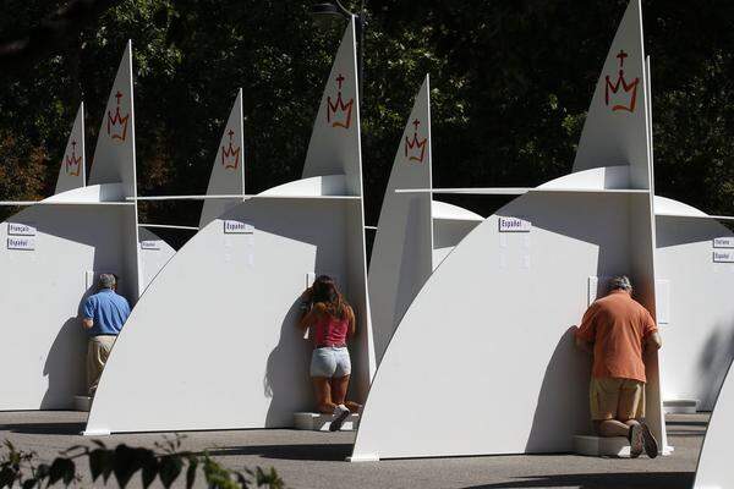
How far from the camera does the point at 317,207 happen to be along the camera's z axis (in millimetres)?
16906

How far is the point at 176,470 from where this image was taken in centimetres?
466

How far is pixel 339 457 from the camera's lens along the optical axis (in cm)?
1365

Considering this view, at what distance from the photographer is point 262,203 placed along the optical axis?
16734 mm

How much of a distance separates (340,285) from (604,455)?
13.6 feet

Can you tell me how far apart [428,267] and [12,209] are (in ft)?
80.3

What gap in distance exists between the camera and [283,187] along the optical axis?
651 inches

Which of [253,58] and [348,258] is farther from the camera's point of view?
[253,58]

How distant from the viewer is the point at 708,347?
19.6m

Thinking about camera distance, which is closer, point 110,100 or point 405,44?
point 110,100

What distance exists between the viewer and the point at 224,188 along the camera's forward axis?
78.0 ft

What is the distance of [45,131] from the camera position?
127 ft

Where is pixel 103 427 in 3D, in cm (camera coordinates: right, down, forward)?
(-254, 176, 1581)

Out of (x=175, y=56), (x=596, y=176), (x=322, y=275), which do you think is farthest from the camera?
(x=175, y=56)

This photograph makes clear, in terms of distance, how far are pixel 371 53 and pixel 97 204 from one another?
66.8 feet

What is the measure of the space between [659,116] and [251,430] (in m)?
18.5

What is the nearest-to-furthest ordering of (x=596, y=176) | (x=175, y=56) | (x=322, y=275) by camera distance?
1. (x=596, y=176)
2. (x=322, y=275)
3. (x=175, y=56)

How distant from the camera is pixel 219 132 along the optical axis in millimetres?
40938

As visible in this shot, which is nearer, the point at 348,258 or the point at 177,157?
the point at 348,258

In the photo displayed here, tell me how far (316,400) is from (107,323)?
316 cm

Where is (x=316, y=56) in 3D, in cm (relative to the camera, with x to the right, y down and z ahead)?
(-125, -461, 4038)

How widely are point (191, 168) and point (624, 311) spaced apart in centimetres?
2885

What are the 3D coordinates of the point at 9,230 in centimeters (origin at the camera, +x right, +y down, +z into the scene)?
(-413, -16, 1895)
